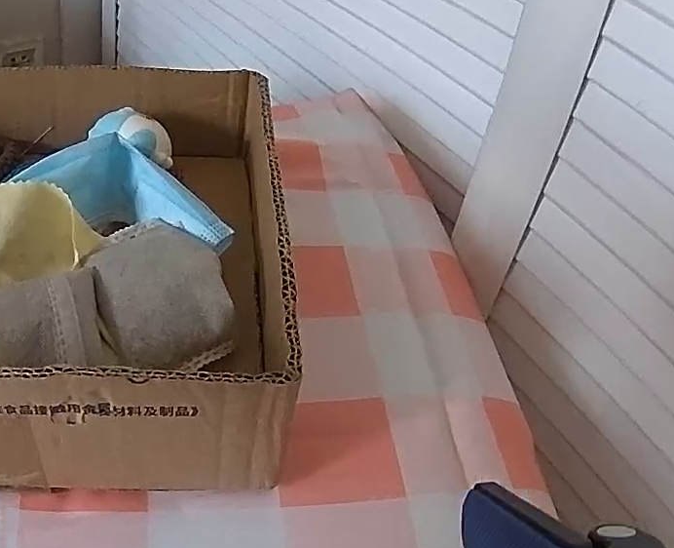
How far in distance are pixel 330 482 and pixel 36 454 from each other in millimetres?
126

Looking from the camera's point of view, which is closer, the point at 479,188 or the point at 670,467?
the point at 670,467

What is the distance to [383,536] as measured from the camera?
0.957ft

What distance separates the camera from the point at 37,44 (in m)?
1.009

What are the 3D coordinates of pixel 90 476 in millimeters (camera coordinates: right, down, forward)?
(-98, 81, 271)

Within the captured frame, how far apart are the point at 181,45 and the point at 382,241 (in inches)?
20.28

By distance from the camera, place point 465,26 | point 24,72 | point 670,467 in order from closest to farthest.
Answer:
point 670,467, point 24,72, point 465,26

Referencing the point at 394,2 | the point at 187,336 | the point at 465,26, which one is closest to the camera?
the point at 187,336

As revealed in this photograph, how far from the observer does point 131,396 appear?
0.240 m

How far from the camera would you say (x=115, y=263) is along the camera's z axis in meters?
0.338

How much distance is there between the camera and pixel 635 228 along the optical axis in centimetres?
35.9

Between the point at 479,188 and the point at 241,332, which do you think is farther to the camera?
the point at 479,188

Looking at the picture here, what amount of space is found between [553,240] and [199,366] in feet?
0.714

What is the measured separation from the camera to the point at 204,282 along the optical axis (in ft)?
1.059

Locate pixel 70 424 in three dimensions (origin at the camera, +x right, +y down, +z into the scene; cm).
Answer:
(-9.6, 5.4, 24.7)

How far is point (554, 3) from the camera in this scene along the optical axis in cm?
35.4

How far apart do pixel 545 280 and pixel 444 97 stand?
0.158 m

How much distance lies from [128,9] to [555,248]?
2.503 ft

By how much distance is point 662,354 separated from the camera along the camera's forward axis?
36.2 centimetres

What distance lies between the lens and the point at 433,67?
0.503m

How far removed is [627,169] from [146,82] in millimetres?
281

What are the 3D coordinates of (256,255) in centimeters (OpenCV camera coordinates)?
(-4.3, -1.0, 39.2)

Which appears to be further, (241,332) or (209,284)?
(241,332)
